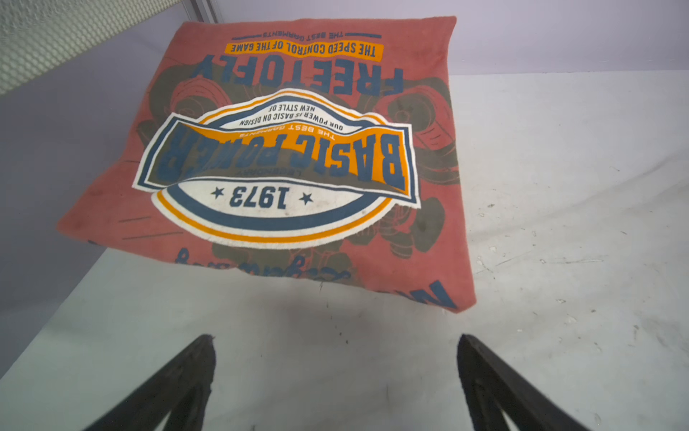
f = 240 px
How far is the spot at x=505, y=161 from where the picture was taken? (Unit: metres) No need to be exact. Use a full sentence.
The estimated depth of the spot at x=505, y=161 from the camera is 0.23 m.

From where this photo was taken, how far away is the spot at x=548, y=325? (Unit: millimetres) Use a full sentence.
The range from the camera to the spot at x=548, y=325 is 146 mm.

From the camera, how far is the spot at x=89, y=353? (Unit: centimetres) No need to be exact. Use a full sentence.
From where the picture was taken, the spot at x=89, y=353 is about 17 cm away.

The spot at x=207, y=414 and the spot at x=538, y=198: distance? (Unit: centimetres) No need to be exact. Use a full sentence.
The real-world distance between the spot at x=207, y=414 and the spot at x=538, y=198 is approximately 28 cm.

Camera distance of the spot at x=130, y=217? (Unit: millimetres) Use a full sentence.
The estimated depth of the spot at x=130, y=217 from the camera is 139 mm.

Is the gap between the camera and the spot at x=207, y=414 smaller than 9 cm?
No

